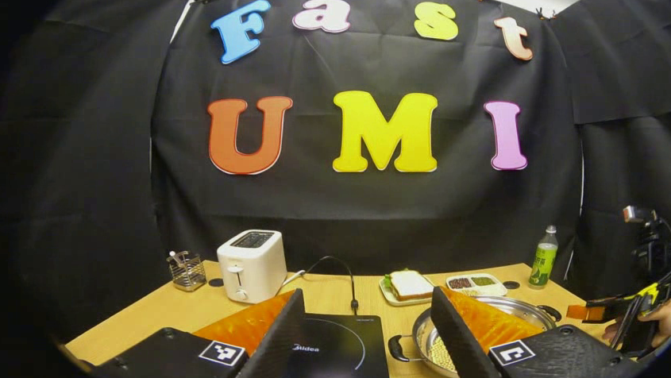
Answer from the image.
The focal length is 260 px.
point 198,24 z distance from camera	73.5 centimeters
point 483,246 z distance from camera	74.6 centimeters
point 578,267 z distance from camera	59.1 centimeters
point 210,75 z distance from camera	76.8 centimeters
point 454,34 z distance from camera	72.9 centimeters
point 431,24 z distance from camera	72.8 centimeters
